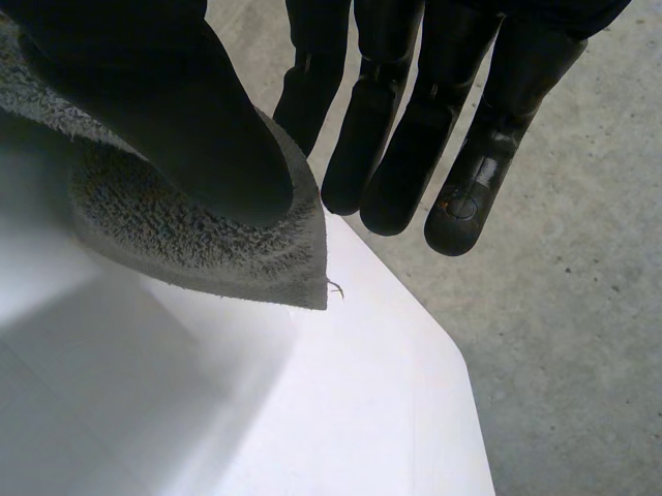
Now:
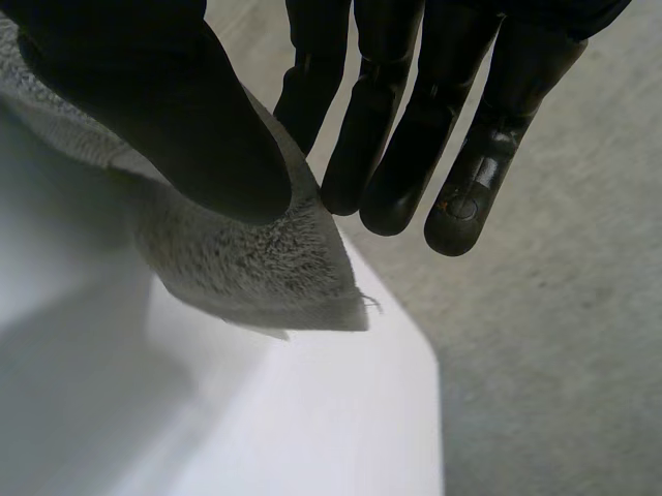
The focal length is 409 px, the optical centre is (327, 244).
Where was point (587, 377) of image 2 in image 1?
[622, 365]
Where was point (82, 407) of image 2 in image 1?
[107, 410]
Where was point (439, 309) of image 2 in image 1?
[461, 304]
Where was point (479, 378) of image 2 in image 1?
[508, 374]
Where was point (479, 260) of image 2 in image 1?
[500, 250]
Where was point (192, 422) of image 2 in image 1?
[232, 424]
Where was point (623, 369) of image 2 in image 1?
[660, 353]
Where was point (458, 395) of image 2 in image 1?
[488, 393]
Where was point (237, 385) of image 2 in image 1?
[274, 384]
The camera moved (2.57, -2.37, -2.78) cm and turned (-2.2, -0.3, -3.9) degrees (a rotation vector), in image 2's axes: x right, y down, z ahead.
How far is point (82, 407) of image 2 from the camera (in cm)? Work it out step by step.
Match in image 1: (107, 410)
Lens distortion: small
With the camera's turn undone = (107, 410) rotated by (2.2, 0.3, 3.9) degrees = (103, 377)
Shift in y = 377 - 407 = -30 px
Pixels from centre = 377 - 244 = 133 px
Depth = (focal length × move down - pixels from centre × move ahead) / shift = (409 × (-2.37) - 133 × (-2.78)) / (-30) = (-969.33 - (-369.74)) / (-30) = -599.59 / (-30) = 20.0 cm
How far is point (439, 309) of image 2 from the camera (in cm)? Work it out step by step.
Match in image 1: (461, 304)
Lens distortion: small
With the camera's turn undone = (461, 304) rotated by (2.2, 0.3, 3.9) degrees = (459, 297)
Shift in x = 459 - 439 = 20 px
Pixels from centre = 459 - 327 = 132 px
Depth = (focal length × move right - pixels from centre × move ahead) / shift = (409 × 2.57 - 132 × (-2.78)) / 20 = (1051.13 - (-366.96)) / 20 = 1418.09 / 20 = 70.9 cm
